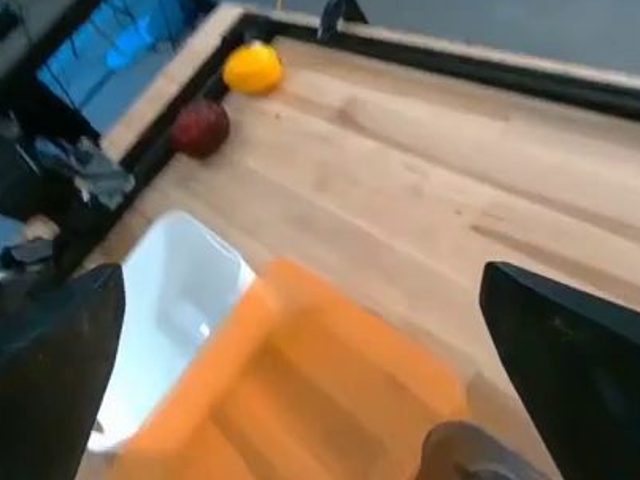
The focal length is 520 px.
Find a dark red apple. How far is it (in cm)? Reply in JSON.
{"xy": [200, 129], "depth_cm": 62.9}
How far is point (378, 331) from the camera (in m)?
0.422
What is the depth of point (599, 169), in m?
0.403
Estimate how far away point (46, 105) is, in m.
0.907
